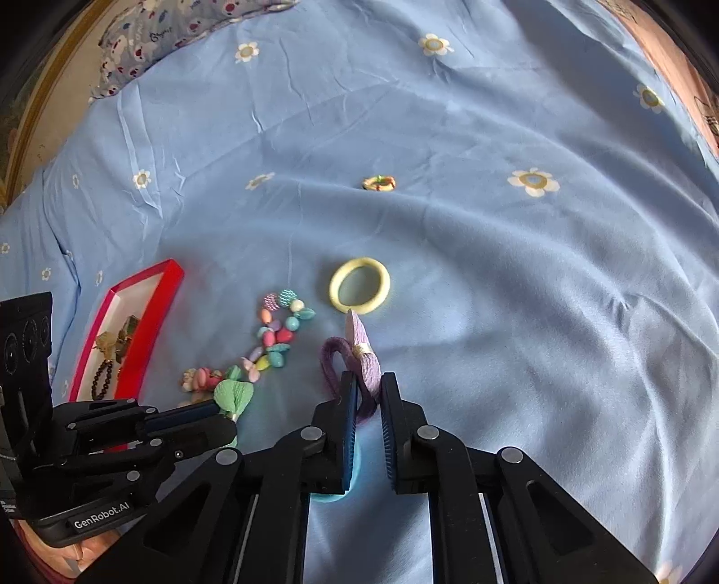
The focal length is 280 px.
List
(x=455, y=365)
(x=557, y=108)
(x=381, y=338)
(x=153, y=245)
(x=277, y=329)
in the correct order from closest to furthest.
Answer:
(x=455, y=365)
(x=381, y=338)
(x=277, y=329)
(x=557, y=108)
(x=153, y=245)

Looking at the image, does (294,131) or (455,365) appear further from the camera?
(294,131)

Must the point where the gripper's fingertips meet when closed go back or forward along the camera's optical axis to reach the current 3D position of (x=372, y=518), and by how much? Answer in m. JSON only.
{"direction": "back", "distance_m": 0.034}

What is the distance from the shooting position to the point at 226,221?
0.979ft

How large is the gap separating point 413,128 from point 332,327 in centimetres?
27.0

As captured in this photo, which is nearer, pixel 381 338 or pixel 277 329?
pixel 381 338

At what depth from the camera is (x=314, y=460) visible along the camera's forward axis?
0.071 metres

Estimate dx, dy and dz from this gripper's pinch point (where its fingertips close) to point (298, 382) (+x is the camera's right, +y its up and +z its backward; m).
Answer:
(-0.039, -0.006, -0.022)

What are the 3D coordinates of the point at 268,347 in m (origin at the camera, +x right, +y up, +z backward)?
(-0.062, -0.025, -0.170)

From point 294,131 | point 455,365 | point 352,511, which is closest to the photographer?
point 352,511

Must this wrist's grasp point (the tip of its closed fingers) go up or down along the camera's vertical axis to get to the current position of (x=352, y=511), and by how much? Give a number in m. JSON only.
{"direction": "down", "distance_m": 0.055}

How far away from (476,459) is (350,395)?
52mm

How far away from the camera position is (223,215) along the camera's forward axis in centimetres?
31.2

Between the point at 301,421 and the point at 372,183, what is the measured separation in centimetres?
20.2

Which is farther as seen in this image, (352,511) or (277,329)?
(277,329)

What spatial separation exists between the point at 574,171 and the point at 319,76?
37.5 centimetres

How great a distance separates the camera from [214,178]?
0.389 metres

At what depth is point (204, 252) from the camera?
0.280 m

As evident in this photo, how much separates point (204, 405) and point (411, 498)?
12.3 centimetres

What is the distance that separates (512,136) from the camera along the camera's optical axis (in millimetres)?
238

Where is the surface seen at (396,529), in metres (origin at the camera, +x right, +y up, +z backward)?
(0.013, -0.093, -0.088)

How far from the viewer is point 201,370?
0.173 meters

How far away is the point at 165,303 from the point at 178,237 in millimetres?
145

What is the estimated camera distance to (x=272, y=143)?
35.1 cm

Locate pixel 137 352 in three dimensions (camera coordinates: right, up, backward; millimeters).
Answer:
(-234, -46, -211)

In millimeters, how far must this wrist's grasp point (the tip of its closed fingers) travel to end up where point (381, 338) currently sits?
29

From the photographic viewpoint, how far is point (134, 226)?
1.401 ft
